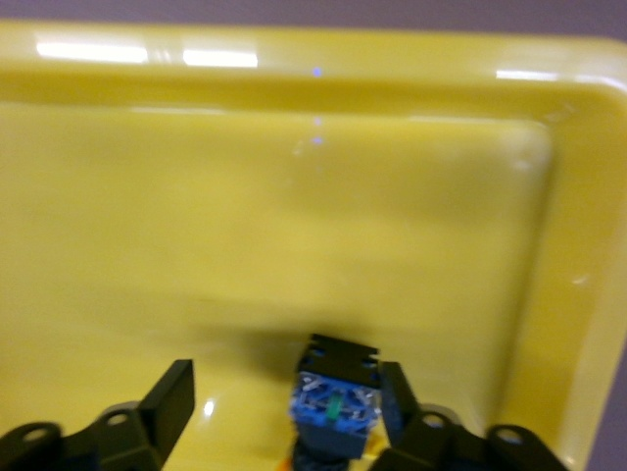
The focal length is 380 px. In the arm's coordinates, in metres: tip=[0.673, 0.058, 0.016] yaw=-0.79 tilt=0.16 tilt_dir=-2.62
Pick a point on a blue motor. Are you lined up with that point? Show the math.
Blue motor: pixel (332, 408)
Spot straight below the gripper: (291, 375)
Error right in the picture: about 0.018 m
Error up in the picture: about -0.007 m
Picture right, in the arm's axes = (cos(yaw), sin(yaw)) = (cos(-0.79), sin(-0.79)) = (0.704, -0.710)
Picture up, in the arm's axes = (-sin(yaw), cos(yaw)) = (0.710, 0.704)
Move = error right * picture right + error up * picture up = 0.018 * (0.704, -0.710) + (-0.007) * (0.710, 0.704) = (0.008, -0.018) m
New position = tip + move = (0.673, 0.058) + (0.008, -0.018) = (0.681, 0.040) m
Distance to move = sqrt(0.008^2 + (-0.018)^2) = 0.01970 m
Lined up (within 0.02 m)? 0.01970 < 0.02, so yes
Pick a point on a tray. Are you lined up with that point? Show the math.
Tray: pixel (294, 197)
Spot straight below the gripper: (291, 375)
Error right in the picture: about 0.002 m
Error up in the picture: about 0.075 m
Picture right, in the arm's axes = (cos(yaw), sin(yaw)) = (cos(-0.79), sin(-0.79)) = (0.704, -0.710)
Picture up, in the arm's axes = (-sin(yaw), cos(yaw)) = (0.710, 0.704)
Move = error right * picture right + error up * picture up = 0.002 * (0.704, -0.710) + 0.075 * (0.710, 0.704) = (0.055, 0.051) m
New position = tip + move = (0.673, 0.058) + (0.055, 0.051) = (0.728, 0.109) m
Distance to move = sqrt(0.055^2 + 0.051^2) = 0.075 m
Lined up (within 0.02 m)? 0.075 >= 0.02, so no
